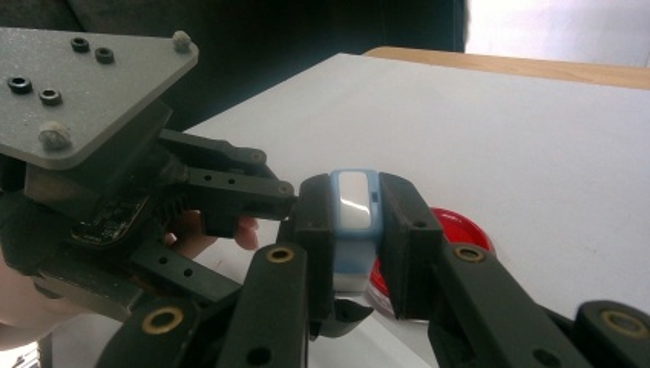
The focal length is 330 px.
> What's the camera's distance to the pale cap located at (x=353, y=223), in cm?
I'd estimate 8.8cm.
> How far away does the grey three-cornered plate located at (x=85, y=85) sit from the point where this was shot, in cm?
Looks like 8.7cm.
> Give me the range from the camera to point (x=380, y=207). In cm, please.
It's roughly 9.1cm from the lens.
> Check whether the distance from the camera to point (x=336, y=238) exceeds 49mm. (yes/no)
yes
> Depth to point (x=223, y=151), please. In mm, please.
Roughly 153mm.
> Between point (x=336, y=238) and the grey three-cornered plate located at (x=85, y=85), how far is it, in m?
approx 0.078m
